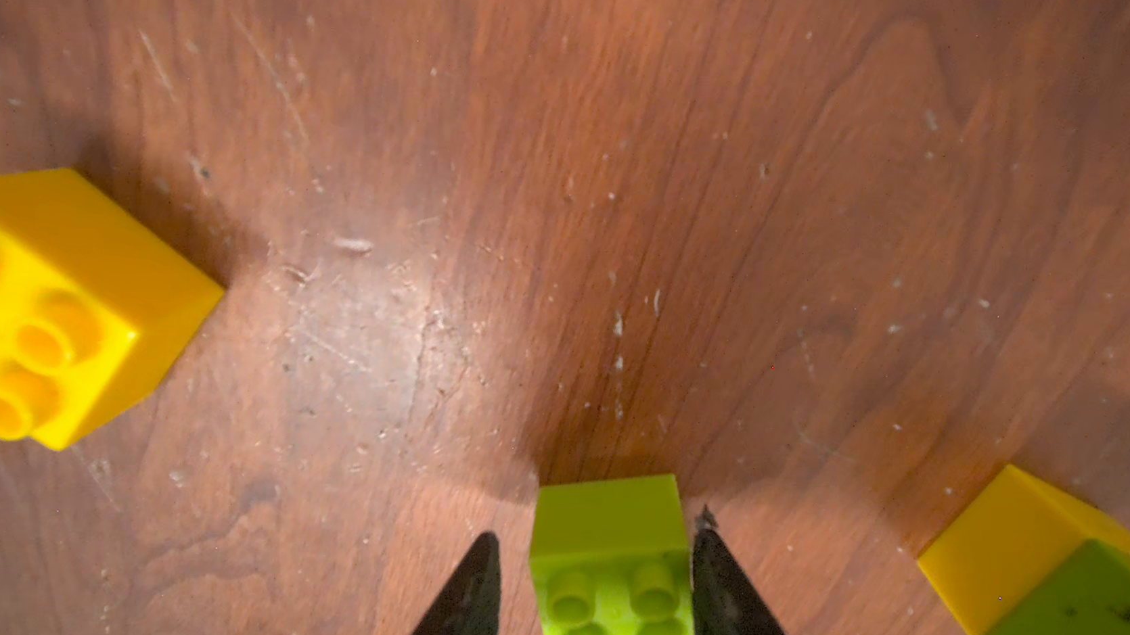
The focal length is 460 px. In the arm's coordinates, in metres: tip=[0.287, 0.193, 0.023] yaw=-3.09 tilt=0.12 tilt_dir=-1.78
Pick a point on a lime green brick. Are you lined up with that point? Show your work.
Lime green brick: at (613, 577)
Spot straight below the gripper: (612, 565)
Offset right in the picture ≈ -0.001 m
Offset up in the picture ≈ 0.004 m
Picture right, in the arm's axes = (cos(yaw), sin(yaw)) = (cos(-3.09), sin(-3.09)) = (-0.999, -0.052)
Picture up, in the arm's axes = (-sin(yaw), cos(yaw)) = (0.052, -0.999)
Move = offset right × picture right + offset up × picture up = -0.001 × (-0.999, -0.052) + 0.004 × (0.052, -0.999) = (0.001, -0.004) m
Target = tip + move = (0.287, 0.193) + (0.001, -0.004) = (0.288, 0.189) m
Distance to move = √(0.001² + (-0.004)²) = 0.004 m
Lined up (within 0.02 m)? 0.004 < 0.02, so yes
